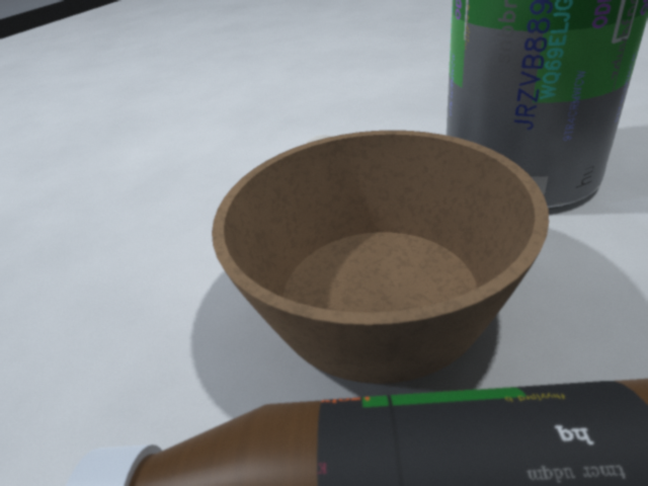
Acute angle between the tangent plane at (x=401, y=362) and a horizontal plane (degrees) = 71
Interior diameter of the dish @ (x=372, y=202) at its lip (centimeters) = 10.0
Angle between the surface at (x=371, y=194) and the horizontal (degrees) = 71
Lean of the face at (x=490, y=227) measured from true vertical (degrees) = 19
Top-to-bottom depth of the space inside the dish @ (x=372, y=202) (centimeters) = 4.1
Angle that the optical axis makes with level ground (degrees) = 38
